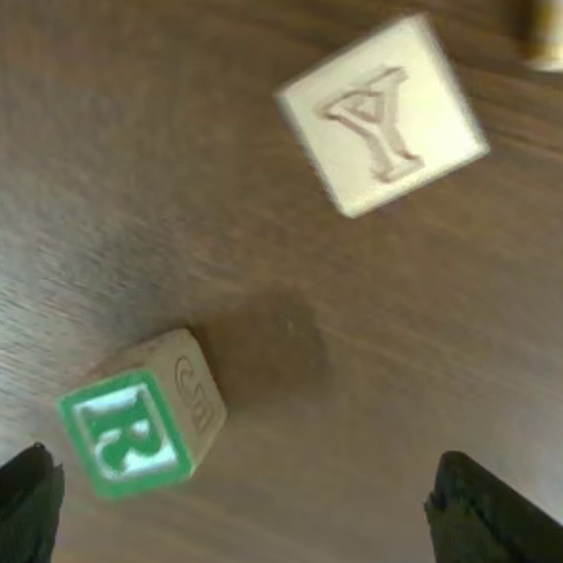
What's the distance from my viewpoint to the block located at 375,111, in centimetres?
12.3
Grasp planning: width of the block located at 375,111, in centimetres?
3.1
